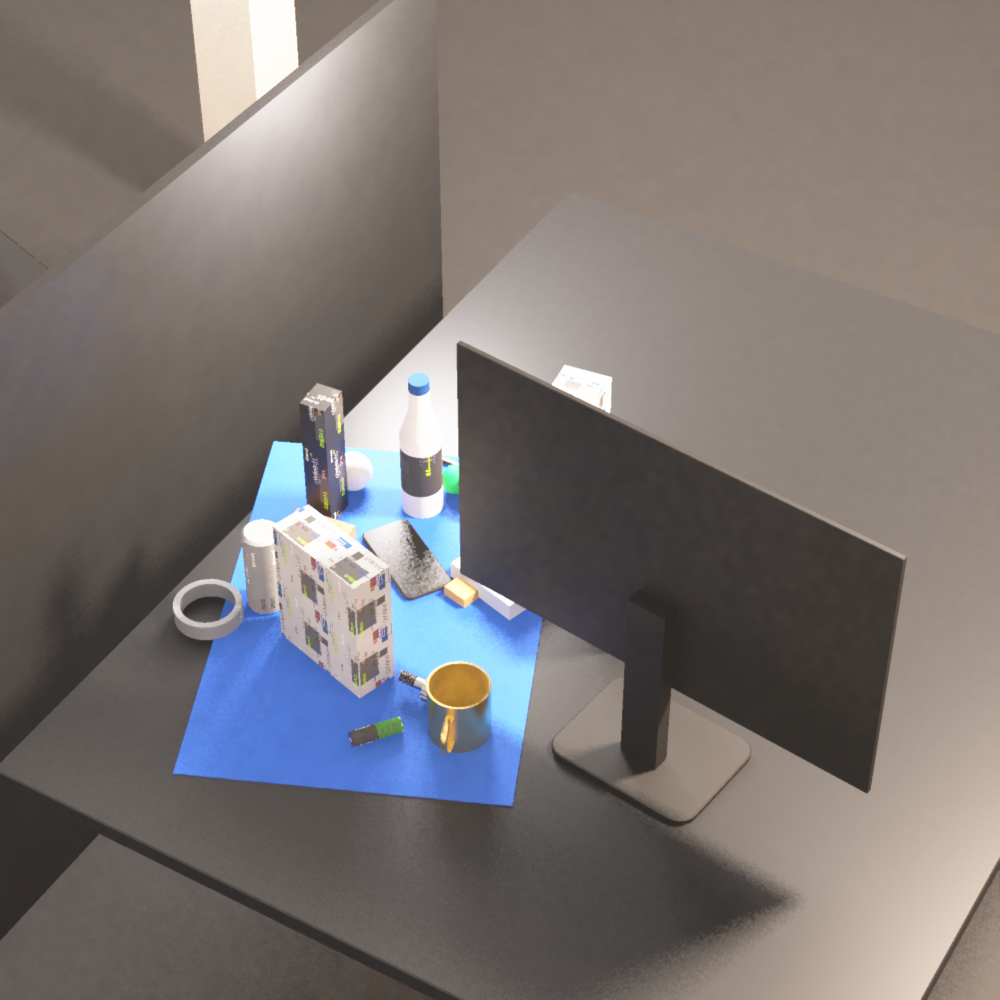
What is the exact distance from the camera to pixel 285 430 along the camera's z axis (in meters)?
3.966

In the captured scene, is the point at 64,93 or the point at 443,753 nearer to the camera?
the point at 443,753

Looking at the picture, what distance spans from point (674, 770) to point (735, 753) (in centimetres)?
8.5

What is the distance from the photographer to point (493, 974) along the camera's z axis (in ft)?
9.129

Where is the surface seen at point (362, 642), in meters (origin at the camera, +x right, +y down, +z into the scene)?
(-0.178, 0.184, 3.051)

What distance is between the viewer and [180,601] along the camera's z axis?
3217 mm

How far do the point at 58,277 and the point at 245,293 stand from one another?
1.643 feet

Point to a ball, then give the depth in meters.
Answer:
(357, 471), 3.380 meters

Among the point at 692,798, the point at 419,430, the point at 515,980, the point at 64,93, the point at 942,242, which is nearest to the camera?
the point at 515,980

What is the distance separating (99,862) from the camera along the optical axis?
12.599 ft

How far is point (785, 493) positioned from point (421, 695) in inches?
26.26

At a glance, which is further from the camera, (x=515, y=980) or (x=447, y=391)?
(x=447, y=391)

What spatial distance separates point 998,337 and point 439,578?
3.364 ft

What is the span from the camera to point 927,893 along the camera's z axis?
287.1 cm

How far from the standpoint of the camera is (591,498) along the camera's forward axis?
2833 millimetres

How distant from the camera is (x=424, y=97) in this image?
13.089ft

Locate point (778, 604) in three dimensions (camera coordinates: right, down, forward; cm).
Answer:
(32.2, 12.1, 272.2)

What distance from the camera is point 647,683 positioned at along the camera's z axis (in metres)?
2.918

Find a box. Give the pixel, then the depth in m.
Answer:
(334,600), 3.032 m
